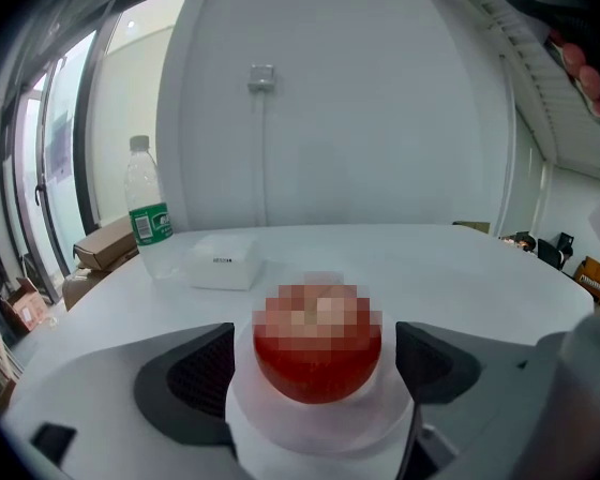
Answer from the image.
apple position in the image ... [316, 351]
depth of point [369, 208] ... 61.9 cm
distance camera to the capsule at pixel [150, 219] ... Not found
